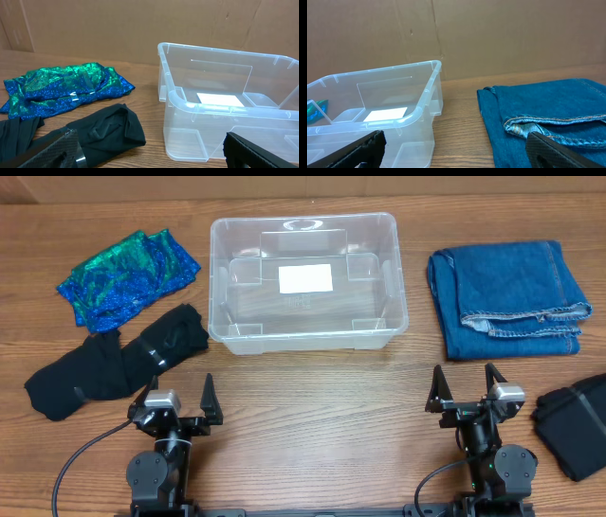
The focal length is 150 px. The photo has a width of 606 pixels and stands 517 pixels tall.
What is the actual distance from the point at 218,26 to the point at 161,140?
0.472 meters

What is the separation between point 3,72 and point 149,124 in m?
0.473

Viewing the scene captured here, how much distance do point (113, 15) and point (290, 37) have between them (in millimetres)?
678

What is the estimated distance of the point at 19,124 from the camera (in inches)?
10.53

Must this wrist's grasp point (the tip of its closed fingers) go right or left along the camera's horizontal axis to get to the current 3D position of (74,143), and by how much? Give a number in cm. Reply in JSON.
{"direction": "left", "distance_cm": 4.6}

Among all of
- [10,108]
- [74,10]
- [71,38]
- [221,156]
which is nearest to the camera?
[221,156]

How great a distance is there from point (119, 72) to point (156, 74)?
0.134 metres

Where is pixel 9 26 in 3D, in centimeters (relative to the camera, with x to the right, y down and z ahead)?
(-52.0, -21.5, 55.6)

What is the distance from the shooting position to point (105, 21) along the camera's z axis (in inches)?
21.42

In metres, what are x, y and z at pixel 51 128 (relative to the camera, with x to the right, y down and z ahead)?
(-0.194, 0.088, 0.296)

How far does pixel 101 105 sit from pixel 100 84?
0.062 m

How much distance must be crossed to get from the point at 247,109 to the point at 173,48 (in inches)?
10.27

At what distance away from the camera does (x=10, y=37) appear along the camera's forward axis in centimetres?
57.5

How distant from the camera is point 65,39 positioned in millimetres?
577

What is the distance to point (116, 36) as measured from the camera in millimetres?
571

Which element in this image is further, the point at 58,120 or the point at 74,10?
the point at 74,10

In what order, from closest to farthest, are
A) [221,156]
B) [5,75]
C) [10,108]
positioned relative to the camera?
[221,156]
[10,108]
[5,75]

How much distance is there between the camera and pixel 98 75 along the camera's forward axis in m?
0.422

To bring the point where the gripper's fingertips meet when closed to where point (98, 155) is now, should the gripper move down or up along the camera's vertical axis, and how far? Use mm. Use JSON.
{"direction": "down", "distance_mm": 78}

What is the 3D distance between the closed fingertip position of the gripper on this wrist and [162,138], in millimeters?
227

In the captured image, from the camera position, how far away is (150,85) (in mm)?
481

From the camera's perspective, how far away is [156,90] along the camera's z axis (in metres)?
0.461

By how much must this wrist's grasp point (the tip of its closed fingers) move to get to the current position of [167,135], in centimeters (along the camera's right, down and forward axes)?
(3.0, 5.3, 16.2)

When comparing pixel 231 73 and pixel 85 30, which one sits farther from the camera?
pixel 85 30

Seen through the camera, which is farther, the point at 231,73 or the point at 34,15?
the point at 34,15

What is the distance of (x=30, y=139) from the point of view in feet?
0.829

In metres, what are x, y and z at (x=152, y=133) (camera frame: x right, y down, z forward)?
(0.004, 0.102, 0.314)
